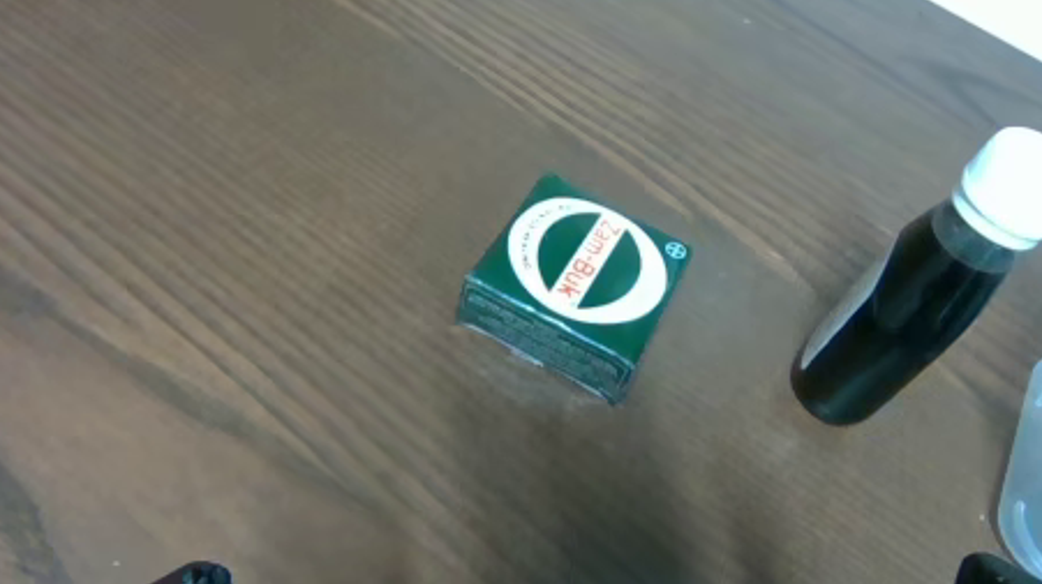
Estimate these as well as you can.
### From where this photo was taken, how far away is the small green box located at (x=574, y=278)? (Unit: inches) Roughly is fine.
10in.

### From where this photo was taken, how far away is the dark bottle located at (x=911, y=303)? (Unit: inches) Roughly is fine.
9in.

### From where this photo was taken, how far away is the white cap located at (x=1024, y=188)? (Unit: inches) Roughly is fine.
8in.

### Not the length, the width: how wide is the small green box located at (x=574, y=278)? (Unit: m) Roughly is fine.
0.06m.

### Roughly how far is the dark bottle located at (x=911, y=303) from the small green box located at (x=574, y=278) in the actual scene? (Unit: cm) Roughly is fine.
11cm.

